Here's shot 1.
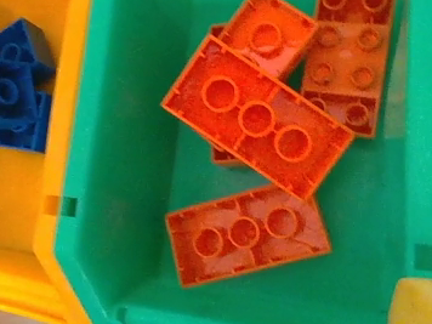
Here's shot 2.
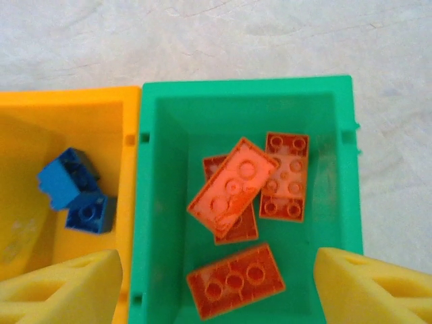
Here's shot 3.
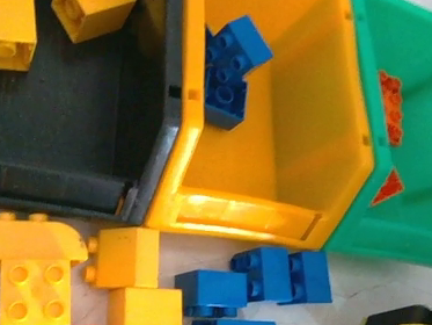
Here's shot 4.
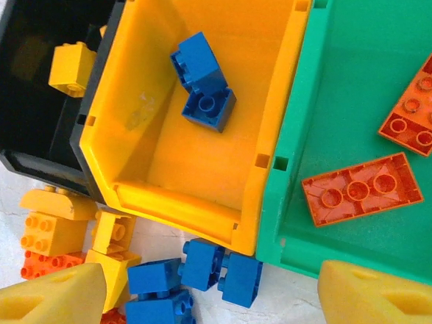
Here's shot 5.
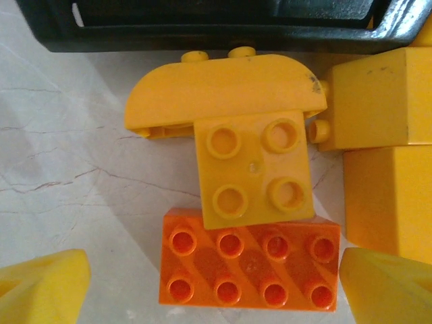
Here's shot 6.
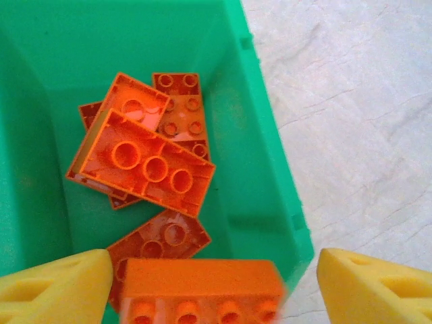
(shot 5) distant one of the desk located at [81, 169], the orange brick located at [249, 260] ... the desk
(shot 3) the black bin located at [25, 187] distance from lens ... 21.2 cm
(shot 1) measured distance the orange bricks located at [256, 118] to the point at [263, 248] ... 5.7 cm
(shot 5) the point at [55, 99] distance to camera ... 11.1 cm
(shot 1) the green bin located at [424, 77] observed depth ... 13.7 cm
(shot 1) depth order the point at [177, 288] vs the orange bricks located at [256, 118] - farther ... the point at [177, 288]
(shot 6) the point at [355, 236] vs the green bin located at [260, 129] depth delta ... 9.4 cm
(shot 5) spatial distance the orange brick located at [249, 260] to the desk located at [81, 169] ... 7.8 cm
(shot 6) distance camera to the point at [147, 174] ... 12.5 cm
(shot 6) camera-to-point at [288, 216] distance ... 11.9 cm
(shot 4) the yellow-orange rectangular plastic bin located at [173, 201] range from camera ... 19.7 cm
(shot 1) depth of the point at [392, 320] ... 9.9 cm
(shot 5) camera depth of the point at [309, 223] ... 9.3 cm
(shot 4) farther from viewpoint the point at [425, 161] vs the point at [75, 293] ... the point at [425, 161]
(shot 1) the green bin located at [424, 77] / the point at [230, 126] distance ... 6.7 cm
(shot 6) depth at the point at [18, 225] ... 8.8 cm
